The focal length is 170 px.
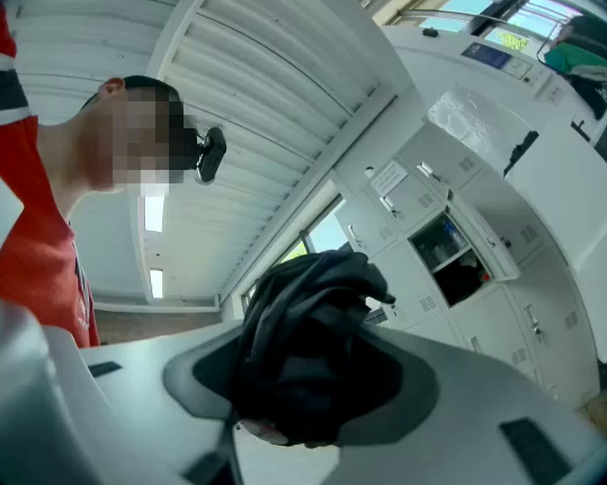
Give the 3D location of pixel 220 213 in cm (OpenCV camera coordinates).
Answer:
(-120.0, -41.6, 228.1)

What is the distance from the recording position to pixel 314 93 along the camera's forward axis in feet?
4.523

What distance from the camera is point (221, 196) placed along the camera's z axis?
2063mm

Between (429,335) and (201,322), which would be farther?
(201,322)

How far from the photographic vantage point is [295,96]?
1.357 m

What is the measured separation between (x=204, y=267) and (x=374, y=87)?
13.330 ft

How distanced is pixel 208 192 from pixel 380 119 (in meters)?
2.210

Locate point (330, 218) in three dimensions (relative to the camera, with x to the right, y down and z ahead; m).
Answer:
(0.383, -0.333, 2.374)

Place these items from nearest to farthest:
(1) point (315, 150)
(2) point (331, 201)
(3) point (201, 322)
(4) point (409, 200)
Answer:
(4) point (409, 200) < (1) point (315, 150) < (2) point (331, 201) < (3) point (201, 322)

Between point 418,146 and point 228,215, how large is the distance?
2.372 metres

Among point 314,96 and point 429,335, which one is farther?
point 314,96

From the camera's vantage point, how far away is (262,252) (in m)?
2.964

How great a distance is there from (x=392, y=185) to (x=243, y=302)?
4068 mm

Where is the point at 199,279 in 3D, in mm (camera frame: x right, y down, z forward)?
(-2378, 873, 3532)

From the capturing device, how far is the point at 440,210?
0.717 m

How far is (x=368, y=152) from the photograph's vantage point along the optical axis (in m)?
1.600

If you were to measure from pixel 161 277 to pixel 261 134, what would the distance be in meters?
2.718

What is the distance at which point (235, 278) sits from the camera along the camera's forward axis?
360.7 centimetres

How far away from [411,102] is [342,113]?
75.2 centimetres

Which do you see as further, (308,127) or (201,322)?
(201,322)

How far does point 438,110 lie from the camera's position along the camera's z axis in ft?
2.527

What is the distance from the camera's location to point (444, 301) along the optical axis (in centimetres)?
65.7

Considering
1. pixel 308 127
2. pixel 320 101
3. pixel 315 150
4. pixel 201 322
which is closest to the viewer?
pixel 320 101
